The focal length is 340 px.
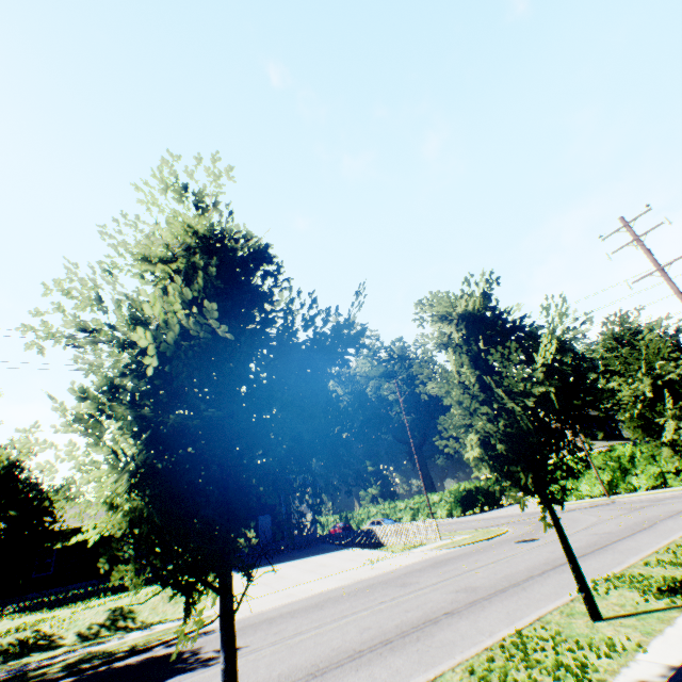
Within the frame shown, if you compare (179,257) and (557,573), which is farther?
(557,573)

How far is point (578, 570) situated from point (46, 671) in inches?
543

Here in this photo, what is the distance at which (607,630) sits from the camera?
534cm

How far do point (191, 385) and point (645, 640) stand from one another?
23.5 ft

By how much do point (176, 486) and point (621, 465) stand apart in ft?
109

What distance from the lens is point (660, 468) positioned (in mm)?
24250

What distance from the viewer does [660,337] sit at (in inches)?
486

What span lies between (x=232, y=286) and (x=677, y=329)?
14.6m

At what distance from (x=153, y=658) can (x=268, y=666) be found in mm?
4544

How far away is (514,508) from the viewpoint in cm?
3444

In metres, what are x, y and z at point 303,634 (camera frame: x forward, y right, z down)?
(8.45, -0.94, 7.28)

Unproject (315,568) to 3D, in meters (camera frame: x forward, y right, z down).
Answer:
(18.44, -1.35, 12.30)

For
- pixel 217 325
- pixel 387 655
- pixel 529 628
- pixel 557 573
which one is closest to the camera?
pixel 217 325

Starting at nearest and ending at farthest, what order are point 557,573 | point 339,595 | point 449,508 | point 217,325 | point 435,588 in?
point 217,325, point 557,573, point 435,588, point 339,595, point 449,508

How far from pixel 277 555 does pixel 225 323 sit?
2516cm

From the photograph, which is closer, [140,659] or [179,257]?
[179,257]

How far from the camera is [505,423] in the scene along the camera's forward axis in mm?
7121

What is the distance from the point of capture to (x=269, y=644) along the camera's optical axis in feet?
27.0

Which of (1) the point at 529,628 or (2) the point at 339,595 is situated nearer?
(1) the point at 529,628

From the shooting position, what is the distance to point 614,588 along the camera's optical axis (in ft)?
23.0

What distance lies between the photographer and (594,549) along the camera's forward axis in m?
11.2

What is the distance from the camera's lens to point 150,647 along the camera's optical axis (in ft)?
32.9

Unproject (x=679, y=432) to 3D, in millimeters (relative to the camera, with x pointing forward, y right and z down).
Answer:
(10211, 10131, 2728)
